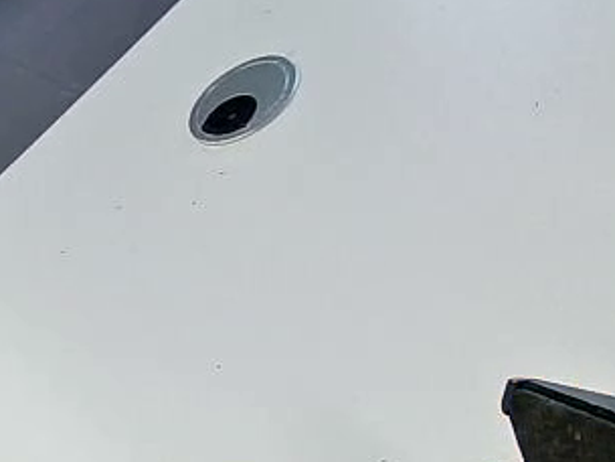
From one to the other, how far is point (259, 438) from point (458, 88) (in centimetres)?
15.9

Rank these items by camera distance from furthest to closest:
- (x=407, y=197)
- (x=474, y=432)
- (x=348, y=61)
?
(x=348, y=61)
(x=407, y=197)
(x=474, y=432)

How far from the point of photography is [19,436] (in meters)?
0.23

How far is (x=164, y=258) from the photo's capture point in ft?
0.88

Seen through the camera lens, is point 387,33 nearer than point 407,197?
No

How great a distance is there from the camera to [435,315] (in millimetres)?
200

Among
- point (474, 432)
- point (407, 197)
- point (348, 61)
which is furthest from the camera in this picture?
point (348, 61)

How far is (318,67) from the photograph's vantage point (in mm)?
313

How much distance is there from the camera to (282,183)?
0.27 meters

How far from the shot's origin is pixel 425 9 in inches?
12.11

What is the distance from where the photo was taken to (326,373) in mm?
199

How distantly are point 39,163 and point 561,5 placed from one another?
10.97 inches

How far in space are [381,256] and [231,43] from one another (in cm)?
19.0

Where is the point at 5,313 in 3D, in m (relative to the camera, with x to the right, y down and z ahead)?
(-0.150, 0.039, 0.287)

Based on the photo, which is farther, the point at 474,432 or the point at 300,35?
the point at 300,35

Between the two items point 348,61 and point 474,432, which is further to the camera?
point 348,61

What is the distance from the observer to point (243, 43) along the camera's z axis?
1.167 ft

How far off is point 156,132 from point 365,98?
0.385ft

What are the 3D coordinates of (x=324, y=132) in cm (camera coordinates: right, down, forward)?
(0.6, -4.1, 28.1)

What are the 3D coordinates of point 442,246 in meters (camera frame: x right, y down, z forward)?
(0.045, 0.006, 0.217)

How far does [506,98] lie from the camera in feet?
0.82

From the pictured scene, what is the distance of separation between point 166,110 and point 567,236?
0.22 meters

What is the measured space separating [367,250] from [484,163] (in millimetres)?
50
